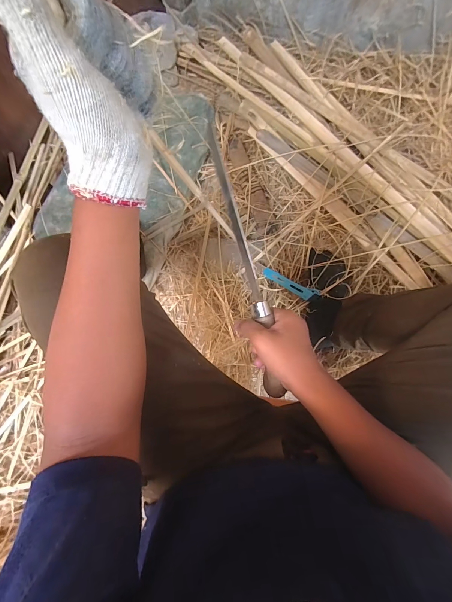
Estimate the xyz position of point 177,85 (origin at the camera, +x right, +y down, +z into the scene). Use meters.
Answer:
(-0.148, -0.659, 0.830)

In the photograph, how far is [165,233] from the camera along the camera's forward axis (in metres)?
0.748

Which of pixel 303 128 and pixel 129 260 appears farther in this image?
pixel 303 128

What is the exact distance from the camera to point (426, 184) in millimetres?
571

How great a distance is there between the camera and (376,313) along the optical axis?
49.2 cm

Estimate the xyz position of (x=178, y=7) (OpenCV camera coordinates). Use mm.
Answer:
(-139, -857, 792)

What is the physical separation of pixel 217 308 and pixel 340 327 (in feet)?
1.000

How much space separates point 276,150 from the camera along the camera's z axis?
68.7 centimetres

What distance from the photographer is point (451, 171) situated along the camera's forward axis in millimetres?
579

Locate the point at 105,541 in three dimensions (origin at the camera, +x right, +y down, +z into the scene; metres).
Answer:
(-0.083, 0.167, 0.188)

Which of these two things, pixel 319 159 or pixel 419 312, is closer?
pixel 419 312

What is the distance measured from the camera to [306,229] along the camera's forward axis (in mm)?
656

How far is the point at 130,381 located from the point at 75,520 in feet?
0.316

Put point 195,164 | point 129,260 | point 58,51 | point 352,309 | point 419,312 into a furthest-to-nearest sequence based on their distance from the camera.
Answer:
point 195,164 → point 352,309 → point 419,312 → point 129,260 → point 58,51

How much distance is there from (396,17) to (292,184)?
1.262 feet

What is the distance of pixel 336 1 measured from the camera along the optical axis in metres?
0.630

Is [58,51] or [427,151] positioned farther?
[427,151]

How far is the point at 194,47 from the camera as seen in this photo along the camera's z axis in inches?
31.72

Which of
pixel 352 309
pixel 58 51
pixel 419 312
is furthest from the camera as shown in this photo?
pixel 352 309

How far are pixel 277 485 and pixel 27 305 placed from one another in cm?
31.6

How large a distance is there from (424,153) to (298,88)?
0.326 meters

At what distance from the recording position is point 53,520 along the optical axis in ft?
0.596

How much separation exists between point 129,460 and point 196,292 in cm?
52.0
